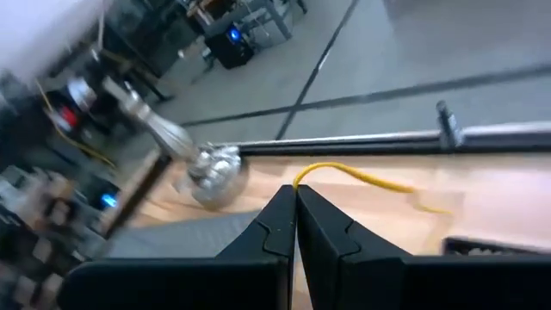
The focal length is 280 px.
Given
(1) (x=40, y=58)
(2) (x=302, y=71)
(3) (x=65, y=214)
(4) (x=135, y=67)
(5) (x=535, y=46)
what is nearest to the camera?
(3) (x=65, y=214)

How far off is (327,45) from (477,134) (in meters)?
2.428

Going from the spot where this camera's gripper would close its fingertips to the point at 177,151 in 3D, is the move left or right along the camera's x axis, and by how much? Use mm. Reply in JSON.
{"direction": "left", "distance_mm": 182}

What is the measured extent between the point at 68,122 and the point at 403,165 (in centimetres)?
425.2

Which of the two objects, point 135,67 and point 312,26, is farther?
point 135,67

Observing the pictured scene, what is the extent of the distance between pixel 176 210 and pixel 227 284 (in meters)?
0.648

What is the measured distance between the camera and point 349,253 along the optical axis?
0.197 feet

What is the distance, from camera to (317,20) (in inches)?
120.72

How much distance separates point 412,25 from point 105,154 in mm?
4150

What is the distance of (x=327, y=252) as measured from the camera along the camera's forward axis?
2.72 inches

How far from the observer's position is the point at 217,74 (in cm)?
386.6

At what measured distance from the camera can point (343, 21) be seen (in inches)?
104.73

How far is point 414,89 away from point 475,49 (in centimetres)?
37.1

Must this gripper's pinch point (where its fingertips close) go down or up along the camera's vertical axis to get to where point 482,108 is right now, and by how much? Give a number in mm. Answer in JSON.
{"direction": "up", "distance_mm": 225}

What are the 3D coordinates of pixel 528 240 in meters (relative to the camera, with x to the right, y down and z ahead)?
(0.233, 0.080, 0.255)

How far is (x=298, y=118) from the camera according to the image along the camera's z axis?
2065mm

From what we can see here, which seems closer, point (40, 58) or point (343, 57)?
point (343, 57)

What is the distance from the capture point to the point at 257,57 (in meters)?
3.371

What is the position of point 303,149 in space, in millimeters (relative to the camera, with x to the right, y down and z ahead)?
(54, -7, 506)

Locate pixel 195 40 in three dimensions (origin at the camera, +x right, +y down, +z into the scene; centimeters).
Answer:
(-134.8, -195.1, 487.2)

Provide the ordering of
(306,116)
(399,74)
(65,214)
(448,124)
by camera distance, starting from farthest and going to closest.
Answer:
(306,116) → (399,74) → (65,214) → (448,124)

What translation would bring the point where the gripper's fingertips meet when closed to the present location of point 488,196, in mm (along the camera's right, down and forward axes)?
(220, 28, 189)

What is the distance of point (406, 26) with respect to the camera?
202.4 cm

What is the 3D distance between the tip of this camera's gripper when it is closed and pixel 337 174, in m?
0.345

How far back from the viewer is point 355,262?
0.056 meters

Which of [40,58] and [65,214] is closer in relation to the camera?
[65,214]

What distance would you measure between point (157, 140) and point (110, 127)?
4.371 metres
